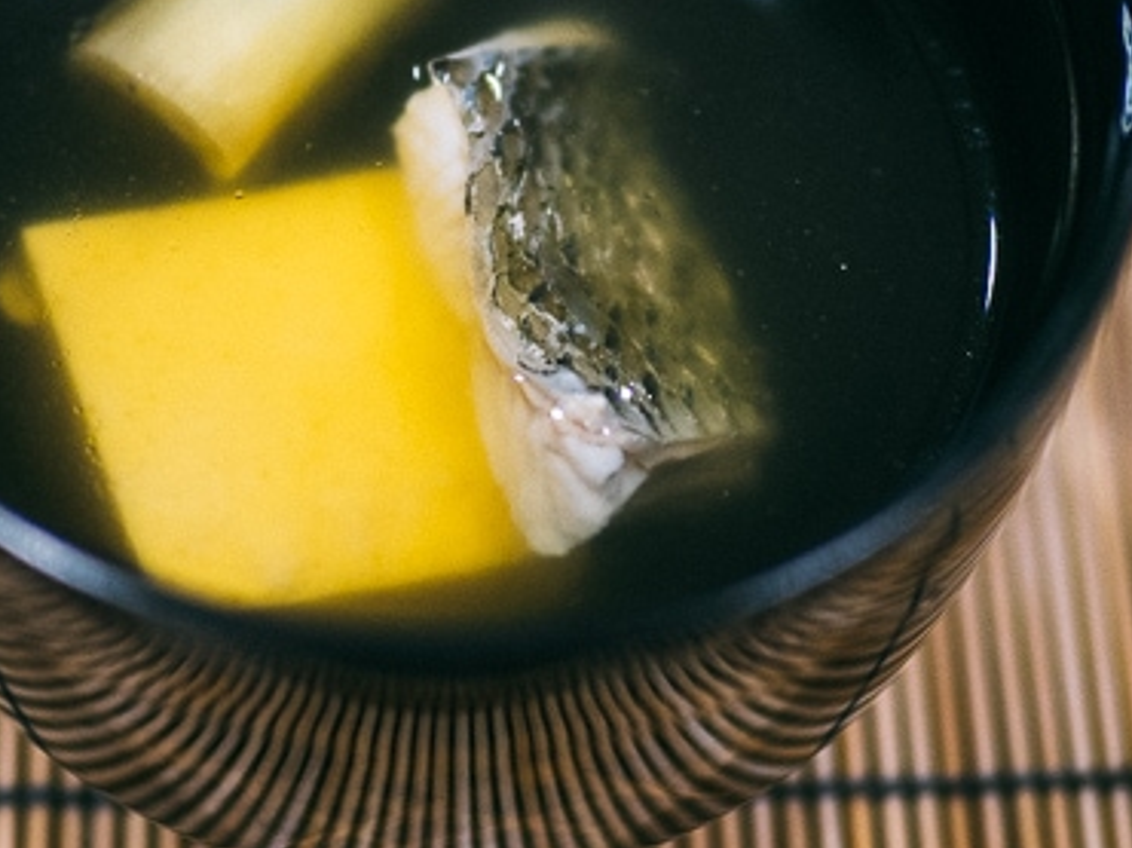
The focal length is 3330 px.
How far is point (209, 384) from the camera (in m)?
0.28
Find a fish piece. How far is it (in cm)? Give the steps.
Location: (573, 277)
Edges: (500, 38), (634, 491)
Size in the image = sqrt((634 - 500)**2 + (491 - 38)**2) = 472 px
True size ~ 4.1 cm
Distance = focal length * true size / size in the image = 3330 * 4.1 / 472 = 28.9 cm
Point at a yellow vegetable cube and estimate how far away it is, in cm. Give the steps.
Location: (273, 393)
Edges: (53, 221), (481, 570)
Size in the image = sqrt((481 - 53)**2 + (570 - 221)**2) = 552 px
True size ~ 4.7 cm
Distance = focal length * true size / size in the image = 3330 * 4.7 / 552 = 28.4 cm
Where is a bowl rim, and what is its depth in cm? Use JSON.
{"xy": [328, 632], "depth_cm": 22.8}
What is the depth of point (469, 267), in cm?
28.8
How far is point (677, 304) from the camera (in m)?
0.29
